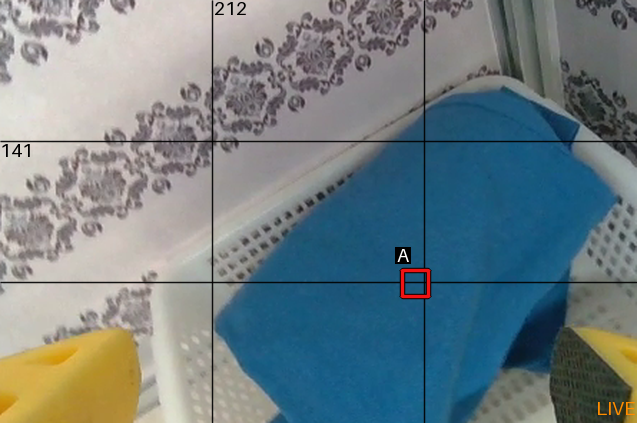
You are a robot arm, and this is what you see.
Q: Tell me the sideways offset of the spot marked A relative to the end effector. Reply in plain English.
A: It comes to 43 millimetres to the right.
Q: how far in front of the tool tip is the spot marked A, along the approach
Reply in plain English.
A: Still 204 millimetres.
